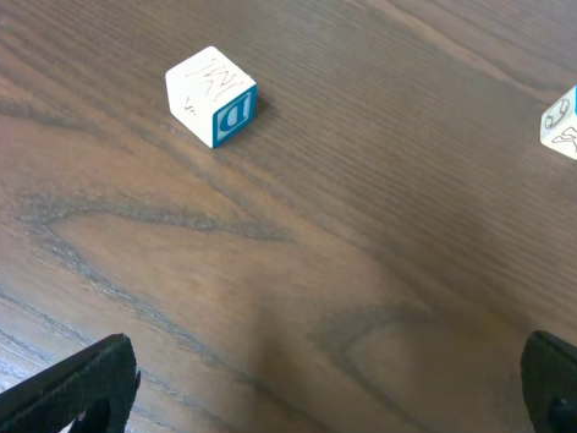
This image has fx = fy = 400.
Input: the move, not forward, that aims the claw at the block at pixel (210, 89) (centimetres)?
Output: 5.1 left, then 5.0 up
Input: Along the approach direction, how far is the block at pixel (210, 89) past the fingertips (centimetres)? Leave out the unit.
Output: 11.2
